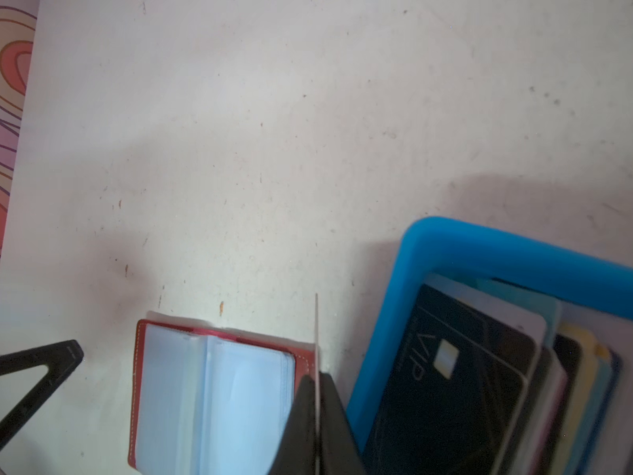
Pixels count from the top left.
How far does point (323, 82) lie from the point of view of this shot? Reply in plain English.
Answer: Somewhere near 17.0 centimetres.
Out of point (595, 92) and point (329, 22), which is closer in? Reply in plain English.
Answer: Point (595, 92) sits closer.
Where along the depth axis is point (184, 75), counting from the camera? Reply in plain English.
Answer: Roughly 23.5 centimetres.
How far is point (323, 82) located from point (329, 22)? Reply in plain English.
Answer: 3.9 centimetres
